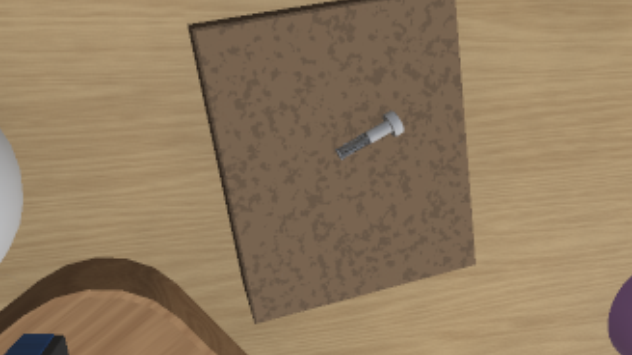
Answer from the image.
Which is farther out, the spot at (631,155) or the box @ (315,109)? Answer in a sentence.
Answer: I think the spot at (631,155).
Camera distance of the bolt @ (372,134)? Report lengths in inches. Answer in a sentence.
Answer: The camera is 7.0 inches from the bolt @ (372,134).
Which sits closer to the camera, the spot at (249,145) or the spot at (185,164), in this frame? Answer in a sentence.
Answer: That's the spot at (249,145).
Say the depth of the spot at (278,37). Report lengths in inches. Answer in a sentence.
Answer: The camera is 6.7 inches from the spot at (278,37).
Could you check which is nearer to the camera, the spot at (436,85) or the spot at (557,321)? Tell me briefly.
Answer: Looks like the spot at (436,85).
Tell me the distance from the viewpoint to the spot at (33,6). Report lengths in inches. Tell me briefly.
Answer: 7.2 inches, roughly.
